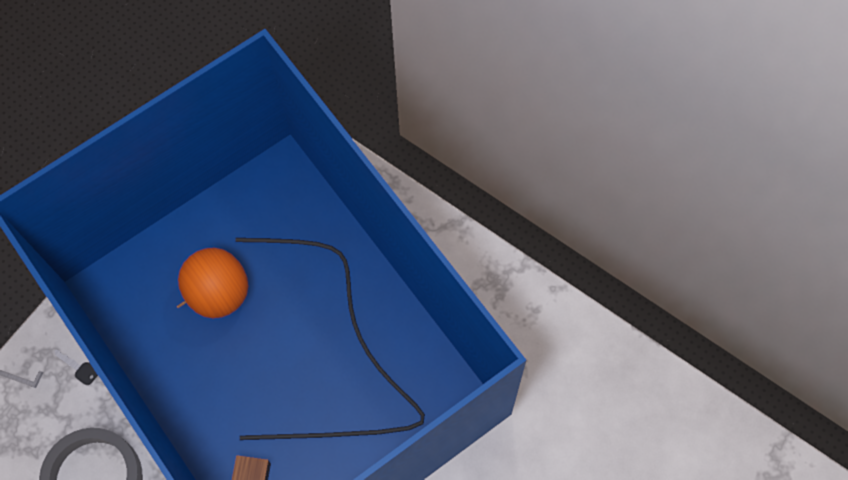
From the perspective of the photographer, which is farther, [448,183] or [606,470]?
[448,183]

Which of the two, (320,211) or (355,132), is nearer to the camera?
(320,211)

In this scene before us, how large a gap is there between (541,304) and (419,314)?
12.9 centimetres

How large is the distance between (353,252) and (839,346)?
75.3 centimetres

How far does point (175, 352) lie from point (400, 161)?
2.824 ft

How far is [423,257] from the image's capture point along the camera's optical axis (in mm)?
1106

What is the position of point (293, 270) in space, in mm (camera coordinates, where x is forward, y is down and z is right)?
(1275, 32, -139)

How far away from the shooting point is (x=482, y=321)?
105.1cm

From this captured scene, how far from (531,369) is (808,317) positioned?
572 mm

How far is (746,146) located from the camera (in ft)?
4.51

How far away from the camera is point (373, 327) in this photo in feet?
4.11

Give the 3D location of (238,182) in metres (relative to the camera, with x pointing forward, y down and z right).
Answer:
(1.312, -0.063, -0.203)

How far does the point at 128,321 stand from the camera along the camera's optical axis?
1.26m

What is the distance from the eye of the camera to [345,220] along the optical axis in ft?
4.25

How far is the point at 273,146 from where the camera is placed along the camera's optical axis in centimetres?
132.6

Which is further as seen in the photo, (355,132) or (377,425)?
(355,132)

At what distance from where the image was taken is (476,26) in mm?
1555

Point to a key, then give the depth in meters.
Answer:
(81, 369), 1.240 meters
